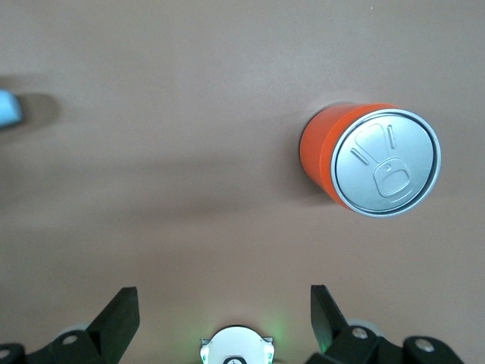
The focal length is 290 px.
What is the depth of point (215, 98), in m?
0.605
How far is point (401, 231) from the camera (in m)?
0.677
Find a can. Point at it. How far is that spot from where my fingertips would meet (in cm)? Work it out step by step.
Where the fingertips would meet: at (225, 290), depth ≈ 16.4 cm
Can: at (373, 155), depth ≈ 42.8 cm
Forward = object depth - fingertip depth = 42.8 - 16.4 = 26.4 cm
Right of the fingertips ≈ 20.0 cm
Down from the fingertips ≈ -10.1 cm
Straight-line distance = sqrt(forward^2 + right^2 + down^2) = sqrt(26.4^2 + 20.0^2 + (-10.1)^2) = 34.6 cm
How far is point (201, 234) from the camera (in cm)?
68.3
